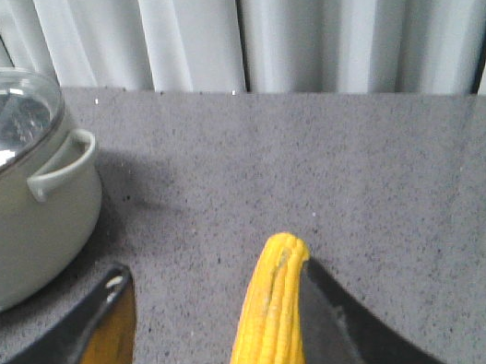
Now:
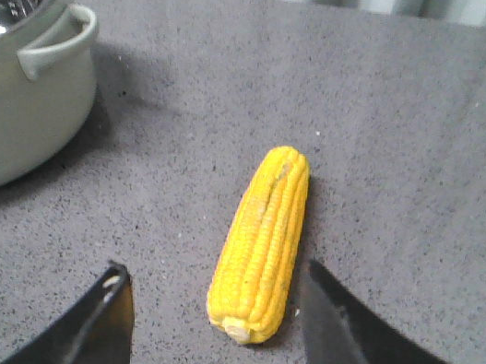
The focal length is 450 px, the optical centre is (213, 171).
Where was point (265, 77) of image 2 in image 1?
[258, 166]
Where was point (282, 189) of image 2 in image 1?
[284, 276]
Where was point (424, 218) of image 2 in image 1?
[428, 288]
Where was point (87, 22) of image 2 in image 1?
[88, 143]
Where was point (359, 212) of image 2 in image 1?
[363, 289]
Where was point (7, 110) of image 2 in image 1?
[21, 232]
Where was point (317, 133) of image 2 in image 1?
[313, 214]
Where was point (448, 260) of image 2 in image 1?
[458, 328]
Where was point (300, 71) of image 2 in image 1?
[290, 156]
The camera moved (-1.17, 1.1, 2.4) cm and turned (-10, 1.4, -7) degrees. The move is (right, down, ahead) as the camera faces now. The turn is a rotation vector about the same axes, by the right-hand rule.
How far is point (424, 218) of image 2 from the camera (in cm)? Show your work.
Same point in image 1: (428, 288)
Lens distortion: small
Without the rotation = (428, 288) rotated by (10, -1.4, 7) degrees = (397, 230)
Parallax in x = 397 − 424 = -27 px
Pixels from centre = 397 − 213 = 184 px
Depth = (focal length × move right − pixels from centre × move ahead) / parallax = (450 × (-1.17) − 184 × 2.4) / (-27) = (-526.5 − 441.6) / (-27) = -968.1 / (-27) = 35.9 cm
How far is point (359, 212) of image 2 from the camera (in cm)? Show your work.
Same point in image 1: (363, 289)
Lens distortion: small
Without the rotation = (363, 289) rotated by (10, -1.4, 7) degrees = (336, 223)
Parallax in x = 336 − 359 = -23 px
Pixels from centre = 336 − 213 = 123 px
Depth = (focal length × move right − pixels from centre × move ahead) / parallax = (450 × (-1.17) − 123 × 2.4) / (-23) = (-526.5 − 295.2) / (-23) = -821.7 / (-23) = 35.7 cm
